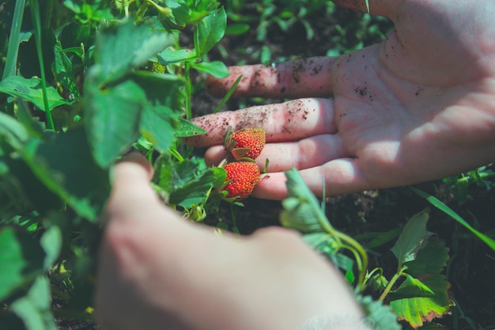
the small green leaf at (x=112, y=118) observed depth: 28.7 centimeters
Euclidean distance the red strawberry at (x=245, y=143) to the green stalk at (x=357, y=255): 14.1 centimeters
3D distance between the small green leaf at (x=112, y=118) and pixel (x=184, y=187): 6.6 centimeters
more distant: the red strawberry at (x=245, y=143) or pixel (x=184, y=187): The red strawberry at (x=245, y=143)
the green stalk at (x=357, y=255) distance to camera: 31.3 centimeters
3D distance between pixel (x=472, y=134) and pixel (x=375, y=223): 10.1 centimeters
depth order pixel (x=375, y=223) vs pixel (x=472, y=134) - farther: Pixel (x=375, y=223)
